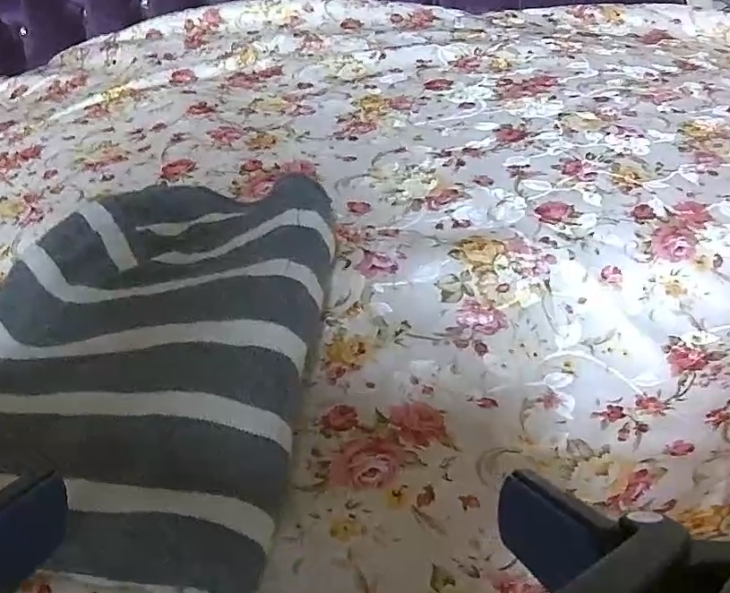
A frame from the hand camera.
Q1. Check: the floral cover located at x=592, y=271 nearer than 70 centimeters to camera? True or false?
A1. true

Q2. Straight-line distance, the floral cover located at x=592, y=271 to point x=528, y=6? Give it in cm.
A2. approximately 47.2 centimeters

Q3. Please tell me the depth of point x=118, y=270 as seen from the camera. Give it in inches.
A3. approximately 12.6 inches

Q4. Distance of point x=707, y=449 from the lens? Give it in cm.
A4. approximately 23.8 centimeters

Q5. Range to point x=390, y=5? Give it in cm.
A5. approximately 68.8 centimeters

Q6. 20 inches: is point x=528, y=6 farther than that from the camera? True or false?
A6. true

